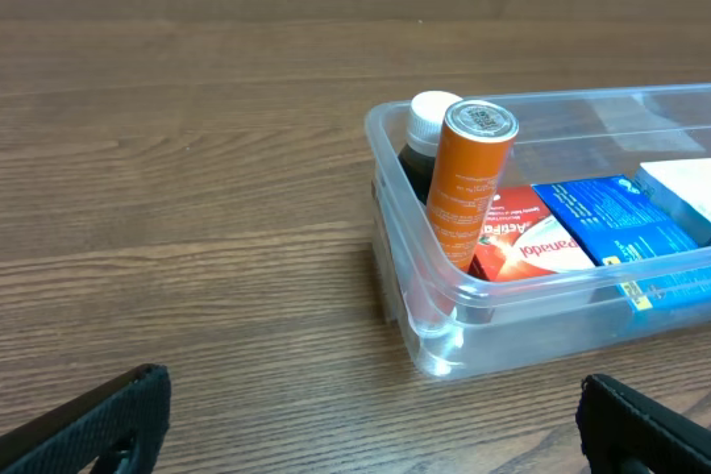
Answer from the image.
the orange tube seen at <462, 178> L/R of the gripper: right
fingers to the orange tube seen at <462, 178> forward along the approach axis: 9 centimetres
